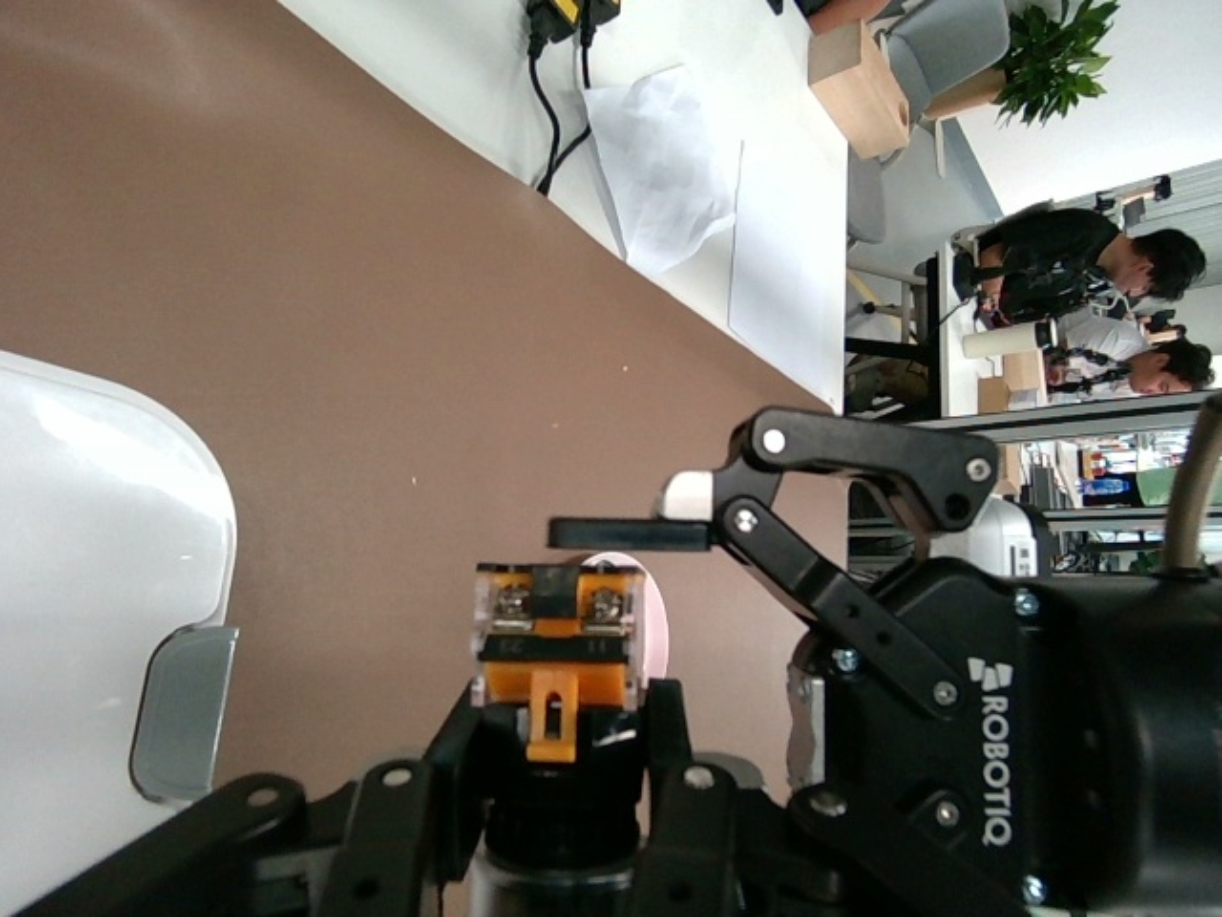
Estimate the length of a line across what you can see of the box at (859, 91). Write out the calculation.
Physical span ≈ 13.1 cm
Edges: (825, 110), (892, 74)
Span in pixels = √((892 − 825)² + (110 − 74)²) = 76 px
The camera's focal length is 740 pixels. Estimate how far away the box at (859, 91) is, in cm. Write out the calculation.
Depth = focal length × physical span / span in pixels = 740 × 13.1 / 76 = 127.6 cm
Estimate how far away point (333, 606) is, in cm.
49.1
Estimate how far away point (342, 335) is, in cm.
51.3
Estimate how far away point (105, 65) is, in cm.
40.7
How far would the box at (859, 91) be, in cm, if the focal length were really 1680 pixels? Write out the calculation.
Depth = focal length × physical span / span in pixels = 1680 × 13.1 / 76 = 289.6 cm
